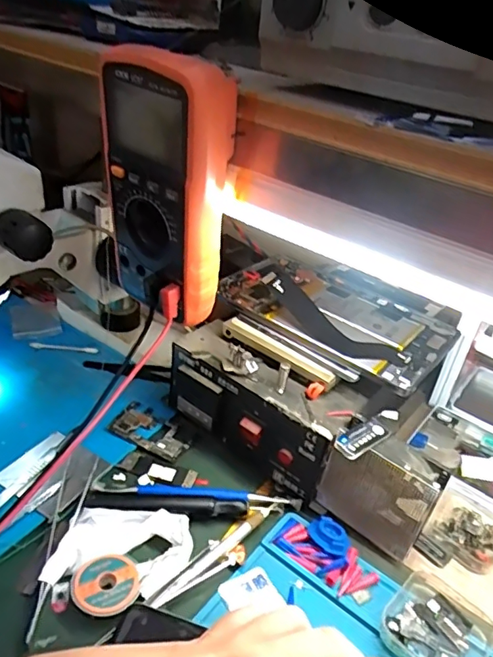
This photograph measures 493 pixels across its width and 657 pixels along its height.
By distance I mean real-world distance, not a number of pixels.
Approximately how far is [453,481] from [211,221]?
0.316 m

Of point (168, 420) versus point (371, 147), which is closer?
point (371, 147)

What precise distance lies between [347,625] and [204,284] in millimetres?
254

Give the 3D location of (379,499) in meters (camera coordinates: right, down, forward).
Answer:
(0.099, 0.128, 0.388)

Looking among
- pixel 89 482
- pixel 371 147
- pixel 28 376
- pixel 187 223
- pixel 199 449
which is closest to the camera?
pixel 371 147

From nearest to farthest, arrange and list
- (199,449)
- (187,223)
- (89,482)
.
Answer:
1. (187,223)
2. (89,482)
3. (199,449)

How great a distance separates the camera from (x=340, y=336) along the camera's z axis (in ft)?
1.451

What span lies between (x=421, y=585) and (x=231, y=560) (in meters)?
0.137

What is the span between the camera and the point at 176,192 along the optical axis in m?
0.327

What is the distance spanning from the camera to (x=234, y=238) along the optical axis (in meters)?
0.689

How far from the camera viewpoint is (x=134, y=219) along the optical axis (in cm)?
36.6

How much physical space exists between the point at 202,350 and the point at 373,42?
10.33 inches

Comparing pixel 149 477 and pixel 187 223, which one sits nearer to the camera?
pixel 187 223

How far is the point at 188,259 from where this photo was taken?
35.5 cm

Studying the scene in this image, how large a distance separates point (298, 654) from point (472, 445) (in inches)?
13.34

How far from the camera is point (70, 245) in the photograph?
45.5cm

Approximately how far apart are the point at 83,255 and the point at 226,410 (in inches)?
7.58

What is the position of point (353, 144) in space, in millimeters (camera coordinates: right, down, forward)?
(59, -102, 288)

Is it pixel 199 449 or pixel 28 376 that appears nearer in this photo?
pixel 199 449

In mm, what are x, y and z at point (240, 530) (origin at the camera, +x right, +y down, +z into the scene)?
(-5, 154, 395)

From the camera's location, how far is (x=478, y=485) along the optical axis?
475 mm

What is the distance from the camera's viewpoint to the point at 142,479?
43.4 cm

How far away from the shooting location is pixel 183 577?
364mm
